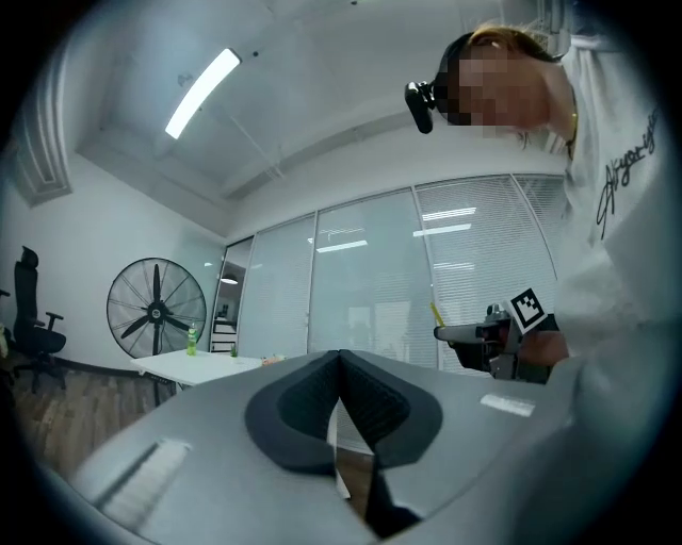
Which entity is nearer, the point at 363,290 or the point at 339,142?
the point at 363,290

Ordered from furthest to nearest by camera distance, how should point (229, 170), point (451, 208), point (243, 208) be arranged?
1. point (243, 208)
2. point (229, 170)
3. point (451, 208)

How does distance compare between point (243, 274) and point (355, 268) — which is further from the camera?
point (243, 274)

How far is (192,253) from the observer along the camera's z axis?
2.025 meters

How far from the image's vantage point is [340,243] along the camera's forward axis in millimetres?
1600

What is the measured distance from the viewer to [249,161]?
2160 mm

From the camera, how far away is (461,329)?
233mm

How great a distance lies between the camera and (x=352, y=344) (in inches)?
49.09

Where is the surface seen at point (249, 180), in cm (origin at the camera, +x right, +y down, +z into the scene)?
(-163.9, -163.8, 242.2)

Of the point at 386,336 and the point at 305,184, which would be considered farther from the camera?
the point at 305,184

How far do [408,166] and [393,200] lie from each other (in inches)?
21.09

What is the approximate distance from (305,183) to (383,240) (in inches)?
61.75

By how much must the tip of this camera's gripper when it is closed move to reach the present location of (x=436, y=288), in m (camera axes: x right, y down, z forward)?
(0.712, 0.079, 1.004)

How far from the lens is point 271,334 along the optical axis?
62.92 inches

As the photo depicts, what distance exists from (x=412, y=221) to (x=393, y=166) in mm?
838

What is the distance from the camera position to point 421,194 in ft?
4.599

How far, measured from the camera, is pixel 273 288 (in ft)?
5.856

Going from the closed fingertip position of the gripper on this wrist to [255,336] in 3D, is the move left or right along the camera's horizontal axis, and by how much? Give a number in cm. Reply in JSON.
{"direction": "left", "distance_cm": 102.3}

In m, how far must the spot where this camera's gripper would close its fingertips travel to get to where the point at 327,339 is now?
1.351

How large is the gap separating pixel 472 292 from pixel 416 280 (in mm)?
443

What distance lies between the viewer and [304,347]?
4.586 feet

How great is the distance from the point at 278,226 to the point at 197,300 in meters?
1.427

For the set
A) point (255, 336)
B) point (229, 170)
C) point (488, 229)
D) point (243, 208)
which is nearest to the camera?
point (488, 229)

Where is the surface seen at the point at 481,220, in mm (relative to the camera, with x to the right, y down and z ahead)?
(1209, -441, 1099)

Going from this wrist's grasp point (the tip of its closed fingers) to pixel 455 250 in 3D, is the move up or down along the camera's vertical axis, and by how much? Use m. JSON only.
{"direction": "up", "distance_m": 0.223}

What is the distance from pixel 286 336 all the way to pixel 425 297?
134.4cm

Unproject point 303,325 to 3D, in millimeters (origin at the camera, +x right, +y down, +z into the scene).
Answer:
(-368, 516, 1477)
